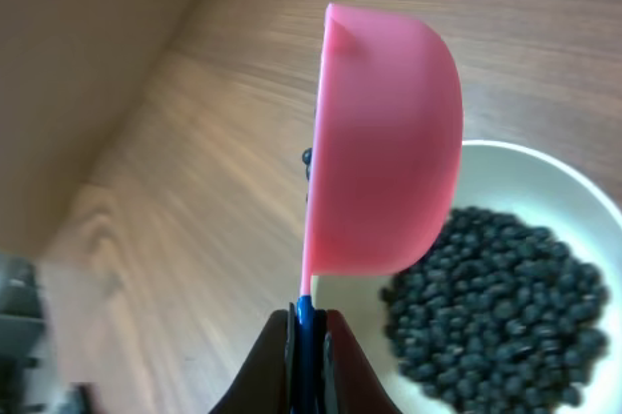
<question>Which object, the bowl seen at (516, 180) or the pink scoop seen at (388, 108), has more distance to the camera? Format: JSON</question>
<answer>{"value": "bowl"}</answer>
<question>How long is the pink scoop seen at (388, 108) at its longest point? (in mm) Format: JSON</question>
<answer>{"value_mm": 59}</answer>
